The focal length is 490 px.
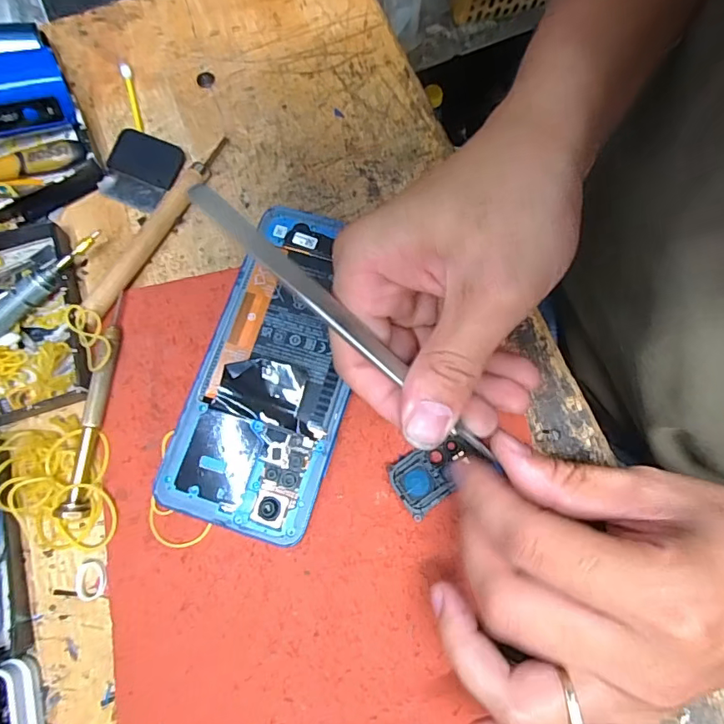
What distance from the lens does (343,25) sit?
295 mm

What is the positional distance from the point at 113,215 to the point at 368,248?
17.6cm

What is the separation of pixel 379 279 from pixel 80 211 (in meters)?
0.197

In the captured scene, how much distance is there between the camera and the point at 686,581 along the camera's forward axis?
0.475 ft

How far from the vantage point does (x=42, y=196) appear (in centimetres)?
26.3

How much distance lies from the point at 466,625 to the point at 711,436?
0.641 feet

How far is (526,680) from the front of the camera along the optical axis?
0.165 metres

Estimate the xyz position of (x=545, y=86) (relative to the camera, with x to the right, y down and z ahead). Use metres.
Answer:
(0.065, -0.098, 0.173)

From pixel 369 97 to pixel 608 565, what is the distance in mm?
263

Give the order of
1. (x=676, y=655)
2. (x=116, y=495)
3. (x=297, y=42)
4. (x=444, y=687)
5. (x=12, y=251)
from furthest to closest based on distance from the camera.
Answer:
(x=297, y=42)
(x=12, y=251)
(x=116, y=495)
(x=444, y=687)
(x=676, y=655)

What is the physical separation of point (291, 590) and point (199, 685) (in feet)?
0.174

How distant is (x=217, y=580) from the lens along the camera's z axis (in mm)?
216

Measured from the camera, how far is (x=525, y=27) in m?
0.508

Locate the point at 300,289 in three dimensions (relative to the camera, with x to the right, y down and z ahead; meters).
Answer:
(-0.022, -0.025, 0.171)

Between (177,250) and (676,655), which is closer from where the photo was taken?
(676,655)

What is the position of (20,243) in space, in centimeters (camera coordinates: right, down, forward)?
(-18.1, -6.3, 25.7)

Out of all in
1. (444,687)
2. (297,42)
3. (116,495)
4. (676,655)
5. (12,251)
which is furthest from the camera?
(297,42)

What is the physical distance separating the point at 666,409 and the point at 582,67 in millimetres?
195

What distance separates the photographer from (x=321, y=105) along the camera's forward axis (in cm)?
28.2

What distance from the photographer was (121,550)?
22.0cm

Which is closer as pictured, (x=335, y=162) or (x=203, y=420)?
(x=203, y=420)

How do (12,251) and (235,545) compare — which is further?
(12,251)

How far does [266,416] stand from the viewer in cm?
22.6
